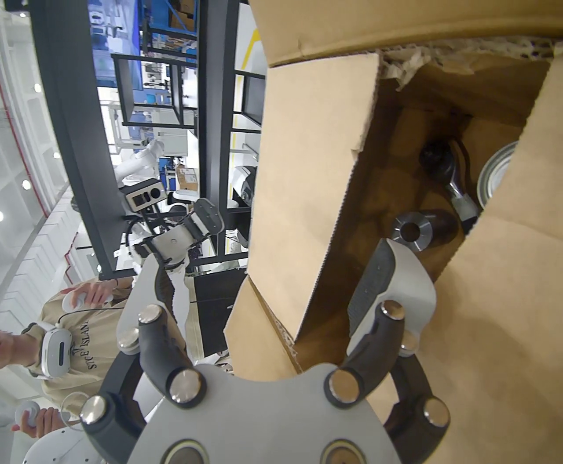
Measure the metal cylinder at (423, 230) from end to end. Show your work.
Physical span ~ 5.8 cm
Opposite edges: (391, 234), (457, 226)
Span in the image = sqrt((457 - 391)**2 + (234 - 226)**2) = 66 px
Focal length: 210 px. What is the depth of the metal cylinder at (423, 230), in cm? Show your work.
Depth = focal length * physical span / span in the image = 210 * 5.8 / 66 = 18.5 cm
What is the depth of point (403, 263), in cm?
8.0
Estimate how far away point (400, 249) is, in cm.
8.7
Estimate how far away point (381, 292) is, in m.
0.08
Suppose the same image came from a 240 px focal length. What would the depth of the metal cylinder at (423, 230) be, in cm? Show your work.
Depth = focal length * physical span / span in the image = 240 * 5.8 / 66 = 21.1 cm
